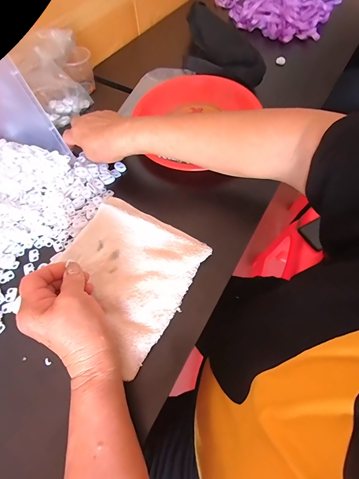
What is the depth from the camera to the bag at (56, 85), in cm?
47.7
